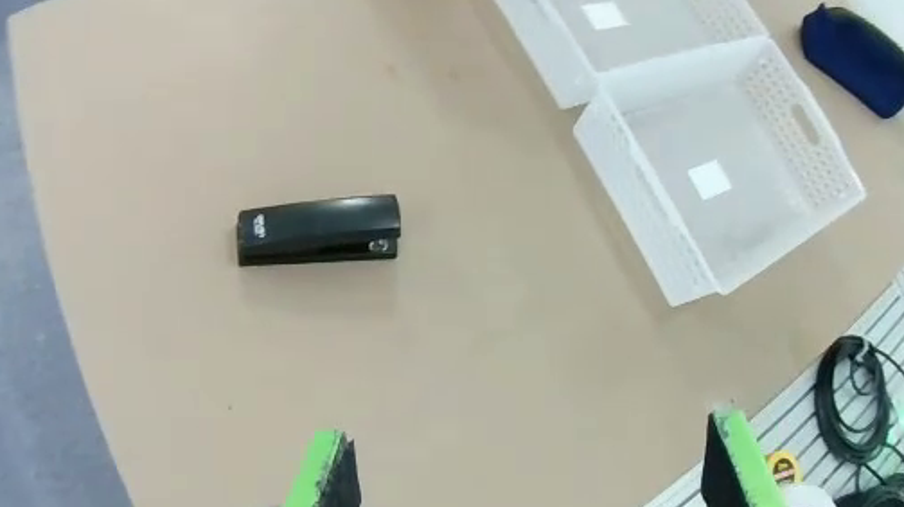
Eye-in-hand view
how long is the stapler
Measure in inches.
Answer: 4.5 inches
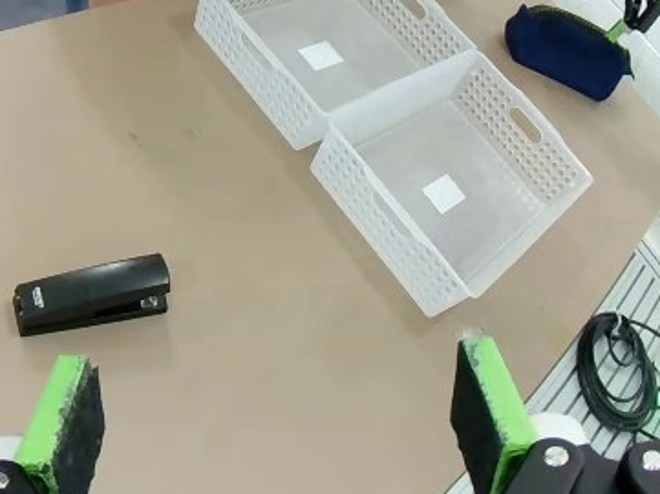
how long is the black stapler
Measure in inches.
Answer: 4.6 inches
